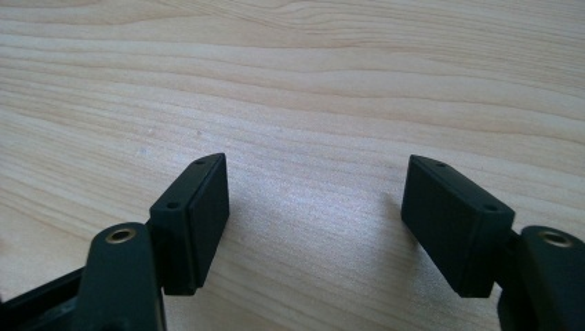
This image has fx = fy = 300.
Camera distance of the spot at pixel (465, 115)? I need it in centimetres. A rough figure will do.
13cm
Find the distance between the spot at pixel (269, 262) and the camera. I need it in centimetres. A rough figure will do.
10cm
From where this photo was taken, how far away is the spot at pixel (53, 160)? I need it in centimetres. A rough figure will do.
12cm
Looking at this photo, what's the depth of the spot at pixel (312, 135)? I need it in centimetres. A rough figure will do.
12cm
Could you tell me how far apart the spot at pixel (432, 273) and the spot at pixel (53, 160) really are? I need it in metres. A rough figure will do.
0.15m
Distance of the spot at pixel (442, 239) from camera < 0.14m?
yes
